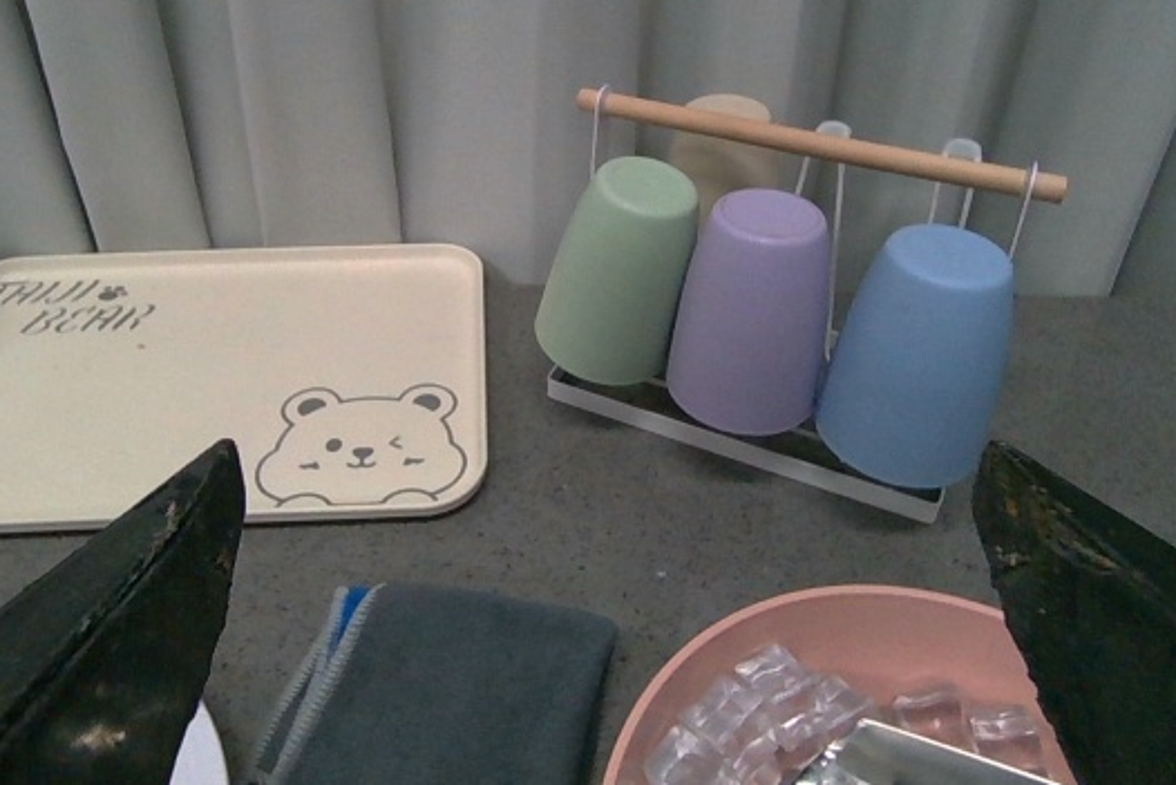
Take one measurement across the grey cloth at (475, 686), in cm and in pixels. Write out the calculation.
True size ≈ 13.4 cm
Endpoints: (285, 686), (602, 686)
Apparent size = 602 − 285 = 317 px
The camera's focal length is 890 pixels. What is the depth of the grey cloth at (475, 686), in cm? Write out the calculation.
Depth = focal length × true size ÷ apparent size = 890 × 13.4 ÷ 317 = 37.6 cm
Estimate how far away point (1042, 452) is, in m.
0.513
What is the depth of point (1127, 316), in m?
0.635
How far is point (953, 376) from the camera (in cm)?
39.0
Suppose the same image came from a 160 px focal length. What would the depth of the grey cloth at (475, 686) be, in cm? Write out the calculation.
Depth = focal length × true size ÷ apparent size = 160 × 13.4 ÷ 317 = 6.8 cm
